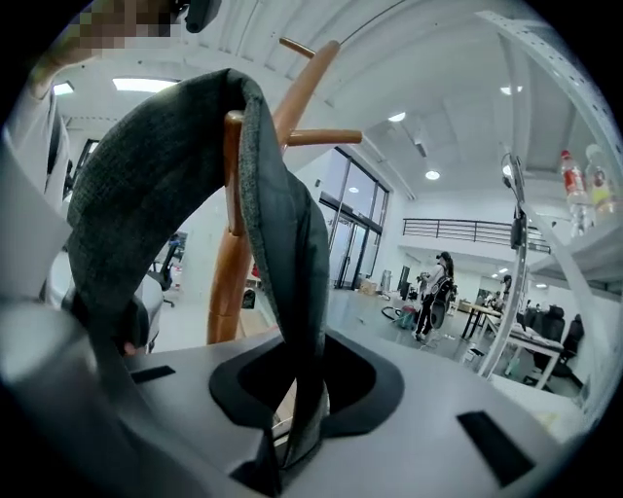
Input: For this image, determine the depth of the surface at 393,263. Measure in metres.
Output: I'd estimate 4.88 meters.
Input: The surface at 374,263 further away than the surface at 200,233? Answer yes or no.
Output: yes
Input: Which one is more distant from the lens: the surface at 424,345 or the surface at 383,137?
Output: It's the surface at 383,137.
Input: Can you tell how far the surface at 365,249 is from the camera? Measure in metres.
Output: Depth: 4.91 meters.
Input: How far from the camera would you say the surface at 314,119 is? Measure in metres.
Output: It's about 1.37 meters away.
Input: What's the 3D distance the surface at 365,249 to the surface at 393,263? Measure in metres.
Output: It comes to 1.19 meters.
